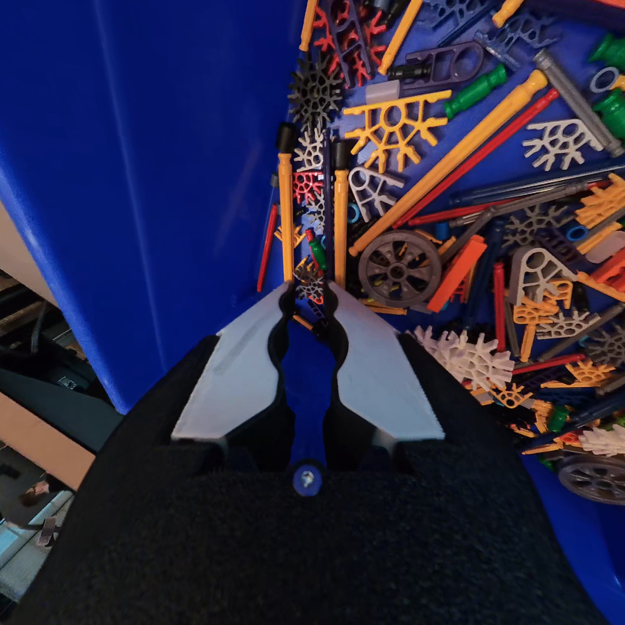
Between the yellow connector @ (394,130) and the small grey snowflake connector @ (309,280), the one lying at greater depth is the small grey snowflake connector.
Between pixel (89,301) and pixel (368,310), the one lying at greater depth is pixel (368,310).
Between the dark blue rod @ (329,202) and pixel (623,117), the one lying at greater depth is the dark blue rod @ (329,202).
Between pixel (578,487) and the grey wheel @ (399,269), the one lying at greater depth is pixel (578,487).
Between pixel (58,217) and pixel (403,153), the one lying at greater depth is pixel (403,153).
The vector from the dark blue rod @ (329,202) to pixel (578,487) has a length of nine inches.
